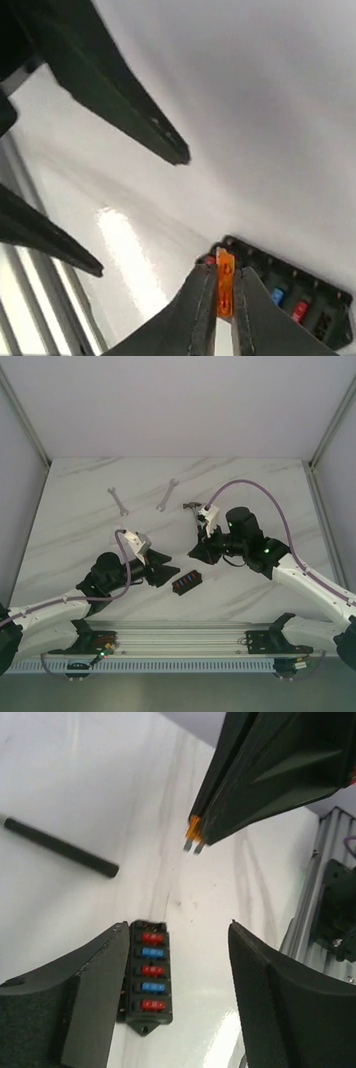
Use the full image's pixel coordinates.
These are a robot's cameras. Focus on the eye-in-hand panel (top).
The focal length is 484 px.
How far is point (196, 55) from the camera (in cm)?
36.9
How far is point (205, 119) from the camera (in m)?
0.356
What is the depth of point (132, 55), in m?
0.387
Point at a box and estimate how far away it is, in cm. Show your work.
Position in the image: (309, 295)
Edge pixels: (221, 241), (352, 329)
Size in the image = sqrt((352 - 221)^2 + (329 - 241)^2) = 158 px
Real size ≈ 10.1 cm
Depth = focal length * real size / size in the image = 484 * 10.1 / 158 = 30.9 cm
